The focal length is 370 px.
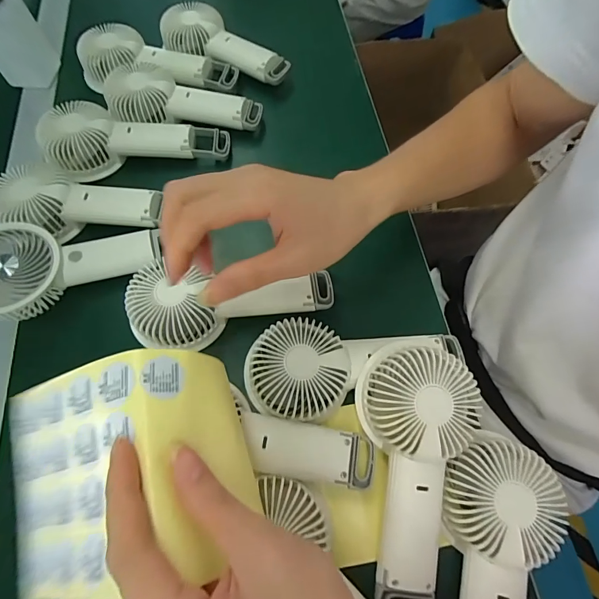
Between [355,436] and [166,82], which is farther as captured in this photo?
[166,82]

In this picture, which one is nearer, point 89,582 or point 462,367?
point 89,582

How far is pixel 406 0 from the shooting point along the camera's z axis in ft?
2.75

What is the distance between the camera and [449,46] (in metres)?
0.80

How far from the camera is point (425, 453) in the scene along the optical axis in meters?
0.26

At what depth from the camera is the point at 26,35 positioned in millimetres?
417

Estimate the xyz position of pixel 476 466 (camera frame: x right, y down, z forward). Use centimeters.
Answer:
(12.5, 11.8, 26.3)

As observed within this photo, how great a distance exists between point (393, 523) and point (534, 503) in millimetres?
96

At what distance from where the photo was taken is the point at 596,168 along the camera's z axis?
0.745ft

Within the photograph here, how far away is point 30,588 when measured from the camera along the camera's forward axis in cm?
19.5

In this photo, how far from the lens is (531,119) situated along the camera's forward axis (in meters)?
0.32

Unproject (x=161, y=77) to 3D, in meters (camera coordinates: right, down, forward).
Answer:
(-0.160, -0.258, 0.419)

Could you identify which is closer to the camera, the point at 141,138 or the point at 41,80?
the point at 141,138

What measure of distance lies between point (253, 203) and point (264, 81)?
0.33m

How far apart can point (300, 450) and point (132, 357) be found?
0.15m

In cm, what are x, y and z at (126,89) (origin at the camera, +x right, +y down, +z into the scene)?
(-19.5, -23.7, 40.5)

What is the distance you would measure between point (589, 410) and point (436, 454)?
14.6 cm

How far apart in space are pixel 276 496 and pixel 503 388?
0.25 m

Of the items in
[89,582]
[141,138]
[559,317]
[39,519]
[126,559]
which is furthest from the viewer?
[141,138]

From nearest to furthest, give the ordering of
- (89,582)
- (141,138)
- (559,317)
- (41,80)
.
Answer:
1. (89,582)
2. (559,317)
3. (141,138)
4. (41,80)

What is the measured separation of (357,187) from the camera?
255 mm

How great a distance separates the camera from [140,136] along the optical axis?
394 millimetres

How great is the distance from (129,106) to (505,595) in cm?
54.4
